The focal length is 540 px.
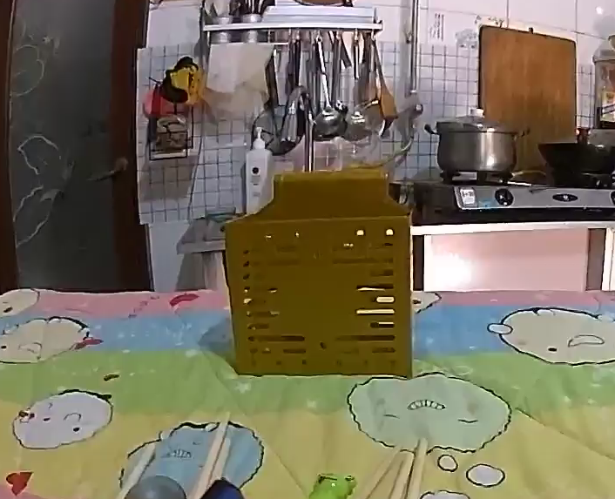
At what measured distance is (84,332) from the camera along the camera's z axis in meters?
0.587

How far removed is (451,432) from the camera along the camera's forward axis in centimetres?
31.7

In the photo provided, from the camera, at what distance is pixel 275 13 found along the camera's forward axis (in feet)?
5.498

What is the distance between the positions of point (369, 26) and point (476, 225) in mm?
846

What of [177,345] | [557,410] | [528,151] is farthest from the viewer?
[528,151]

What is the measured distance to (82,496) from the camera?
0.920 ft

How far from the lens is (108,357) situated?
19.91 inches

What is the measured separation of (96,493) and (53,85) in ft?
5.791

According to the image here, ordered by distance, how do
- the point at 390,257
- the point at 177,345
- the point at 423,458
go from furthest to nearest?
1. the point at 177,345
2. the point at 390,257
3. the point at 423,458

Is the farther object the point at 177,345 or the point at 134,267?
the point at 134,267

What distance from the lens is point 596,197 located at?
145.8 cm

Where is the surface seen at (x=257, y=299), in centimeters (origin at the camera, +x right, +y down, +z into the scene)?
(-4.2, 3.9, 44.0)

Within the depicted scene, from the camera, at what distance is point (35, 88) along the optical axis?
168.2 cm

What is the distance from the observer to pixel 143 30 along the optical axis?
1.689m

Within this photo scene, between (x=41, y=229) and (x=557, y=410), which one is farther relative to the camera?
(x=41, y=229)

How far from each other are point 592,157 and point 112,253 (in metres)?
1.627

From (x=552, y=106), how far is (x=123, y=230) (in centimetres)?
164.7

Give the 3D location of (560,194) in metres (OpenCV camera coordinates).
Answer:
(0.728, -0.176, 1.445)

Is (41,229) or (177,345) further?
(41,229)

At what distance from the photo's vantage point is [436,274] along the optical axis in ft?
4.578

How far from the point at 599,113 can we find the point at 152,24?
1745 millimetres

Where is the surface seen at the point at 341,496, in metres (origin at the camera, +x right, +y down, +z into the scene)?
(0.013, 0.128, 0.260)

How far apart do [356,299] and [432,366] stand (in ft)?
0.284
